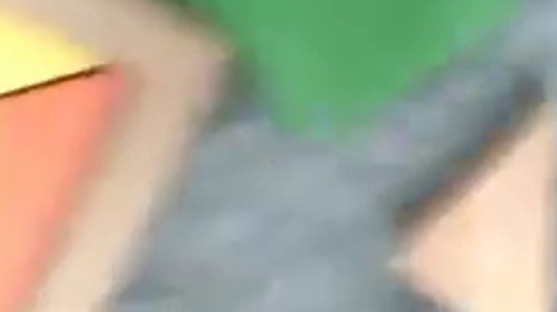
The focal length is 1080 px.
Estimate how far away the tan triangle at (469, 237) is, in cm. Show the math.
True size ≈ 2.3 cm
Opposite edges: (401, 236), (556, 240)
Apparent size = sqrt((556 - 401)^2 + (240 - 236)^2) = 155 px
Depth = focal length * true size / apparent size = 1080 * 2.3 / 155 = 16.0 cm
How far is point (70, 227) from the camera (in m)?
0.161
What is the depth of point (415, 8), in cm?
14.4
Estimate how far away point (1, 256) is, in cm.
16.3
